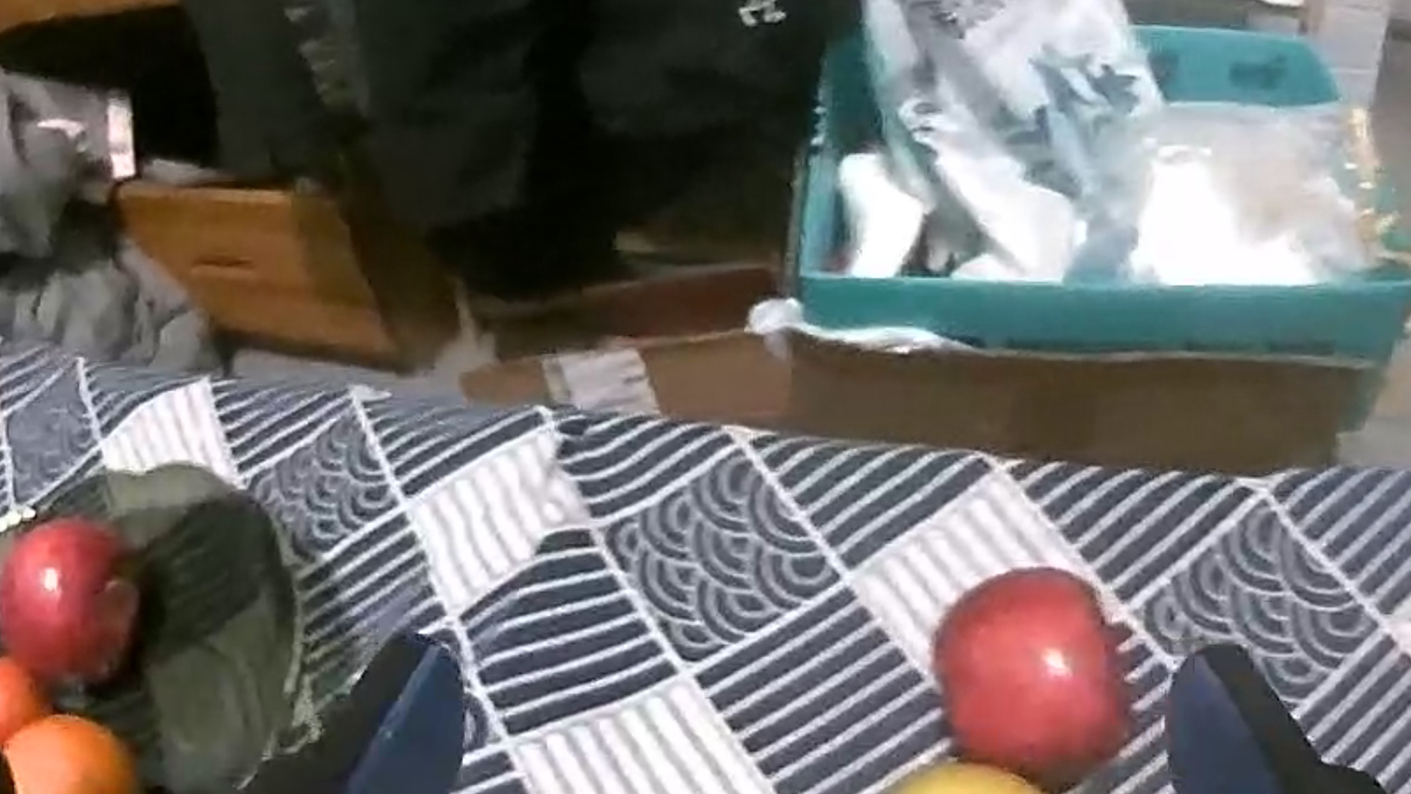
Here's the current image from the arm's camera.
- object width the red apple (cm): 6
